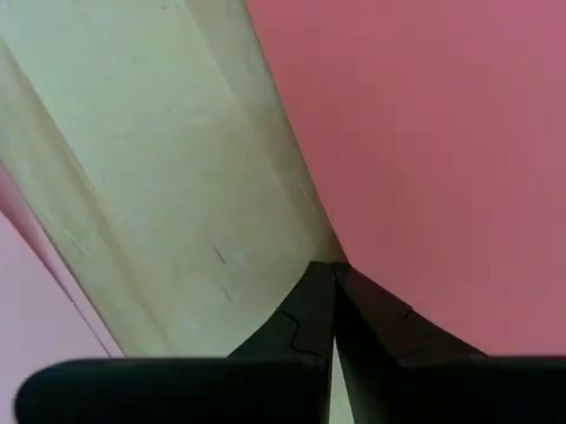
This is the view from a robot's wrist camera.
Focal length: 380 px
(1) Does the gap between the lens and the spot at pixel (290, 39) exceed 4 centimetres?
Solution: Yes
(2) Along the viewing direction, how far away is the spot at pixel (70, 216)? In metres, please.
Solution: 0.101
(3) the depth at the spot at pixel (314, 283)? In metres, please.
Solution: 0.086
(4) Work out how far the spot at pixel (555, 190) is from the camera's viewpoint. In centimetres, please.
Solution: 10.6
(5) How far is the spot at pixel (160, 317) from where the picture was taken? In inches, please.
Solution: 4.2
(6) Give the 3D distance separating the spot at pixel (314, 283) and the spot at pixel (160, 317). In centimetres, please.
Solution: 4.7
